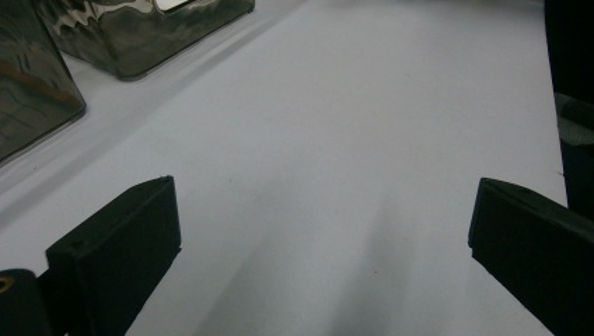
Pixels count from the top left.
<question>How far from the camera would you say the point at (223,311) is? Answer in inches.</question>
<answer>It's about 4.5 in away.</answer>
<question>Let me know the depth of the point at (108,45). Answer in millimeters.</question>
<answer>178 mm.</answer>
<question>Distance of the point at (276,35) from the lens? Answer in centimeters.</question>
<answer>Roughly 25.4 cm.</answer>
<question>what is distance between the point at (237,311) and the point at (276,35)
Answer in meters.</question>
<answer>Straight line: 0.216 m.</answer>
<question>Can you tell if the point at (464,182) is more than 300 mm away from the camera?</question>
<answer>nope</answer>
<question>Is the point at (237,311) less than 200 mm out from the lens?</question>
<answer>yep</answer>
